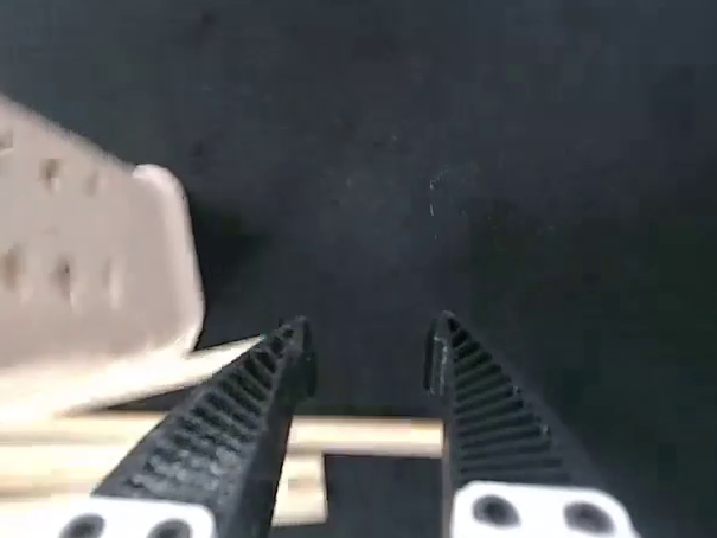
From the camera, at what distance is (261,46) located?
0.203m

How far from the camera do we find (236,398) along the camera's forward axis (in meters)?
0.105

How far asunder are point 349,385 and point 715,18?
0.540 feet

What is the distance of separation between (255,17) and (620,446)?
0.637ft

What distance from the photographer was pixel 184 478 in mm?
86

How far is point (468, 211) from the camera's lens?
17.8 cm

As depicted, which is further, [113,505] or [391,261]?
[391,261]

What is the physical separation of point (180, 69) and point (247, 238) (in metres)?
0.074

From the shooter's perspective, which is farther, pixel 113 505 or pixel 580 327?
pixel 580 327

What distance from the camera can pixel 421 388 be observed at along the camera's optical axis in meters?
0.176

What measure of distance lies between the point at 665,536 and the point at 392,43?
0.583 feet

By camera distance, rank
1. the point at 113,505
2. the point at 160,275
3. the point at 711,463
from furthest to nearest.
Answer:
1. the point at 160,275
2. the point at 711,463
3. the point at 113,505

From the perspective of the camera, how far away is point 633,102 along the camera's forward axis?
6.73 inches

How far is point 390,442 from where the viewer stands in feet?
0.577

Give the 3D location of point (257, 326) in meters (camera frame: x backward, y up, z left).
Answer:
(-0.191, -0.021, 0.036)

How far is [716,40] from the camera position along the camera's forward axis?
0.167m

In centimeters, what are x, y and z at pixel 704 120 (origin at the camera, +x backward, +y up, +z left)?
(-16.6, 4.5, -10.5)
